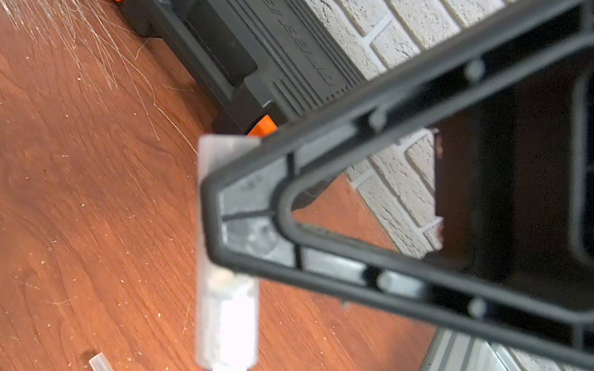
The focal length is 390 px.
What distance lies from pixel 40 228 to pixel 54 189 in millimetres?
33

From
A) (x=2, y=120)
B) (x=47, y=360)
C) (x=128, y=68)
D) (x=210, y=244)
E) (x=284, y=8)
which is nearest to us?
(x=210, y=244)

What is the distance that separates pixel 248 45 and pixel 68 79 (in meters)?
0.18

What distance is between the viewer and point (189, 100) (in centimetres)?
42.3

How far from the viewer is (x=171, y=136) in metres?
0.38

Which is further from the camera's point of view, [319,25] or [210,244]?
[319,25]

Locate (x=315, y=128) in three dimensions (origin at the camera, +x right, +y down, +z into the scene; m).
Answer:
(0.002, -0.008, 0.066)

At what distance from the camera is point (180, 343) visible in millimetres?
266

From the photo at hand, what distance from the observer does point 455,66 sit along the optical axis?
2.80 inches

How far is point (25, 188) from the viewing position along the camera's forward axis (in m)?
0.24

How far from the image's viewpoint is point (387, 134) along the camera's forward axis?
6.9cm

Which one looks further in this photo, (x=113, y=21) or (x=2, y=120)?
(x=113, y=21)

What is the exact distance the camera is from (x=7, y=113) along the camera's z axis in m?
0.27

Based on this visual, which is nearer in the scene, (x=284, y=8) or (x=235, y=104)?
(x=235, y=104)

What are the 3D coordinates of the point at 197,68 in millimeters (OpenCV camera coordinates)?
(-101, -107, 388)

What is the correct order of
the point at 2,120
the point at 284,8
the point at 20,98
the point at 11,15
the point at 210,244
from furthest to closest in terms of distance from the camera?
the point at 284,8
the point at 11,15
the point at 20,98
the point at 2,120
the point at 210,244

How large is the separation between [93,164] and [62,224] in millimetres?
60

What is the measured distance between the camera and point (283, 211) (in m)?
0.07

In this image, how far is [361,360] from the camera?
405 mm

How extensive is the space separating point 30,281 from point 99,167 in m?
0.11

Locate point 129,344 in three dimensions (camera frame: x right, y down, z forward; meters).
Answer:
(-0.114, 0.101, 0.240)

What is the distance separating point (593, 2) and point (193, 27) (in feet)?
1.31

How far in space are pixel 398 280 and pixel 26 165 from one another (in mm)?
281
